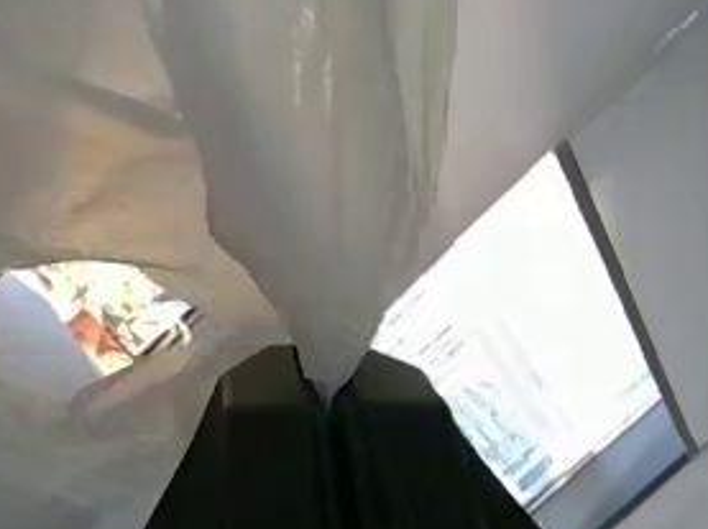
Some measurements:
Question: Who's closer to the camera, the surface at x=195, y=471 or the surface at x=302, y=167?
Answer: The surface at x=195, y=471.

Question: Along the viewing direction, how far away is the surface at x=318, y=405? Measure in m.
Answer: 0.080m.

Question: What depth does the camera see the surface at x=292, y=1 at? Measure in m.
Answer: 0.102m.

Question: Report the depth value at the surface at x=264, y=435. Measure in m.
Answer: 0.075m.

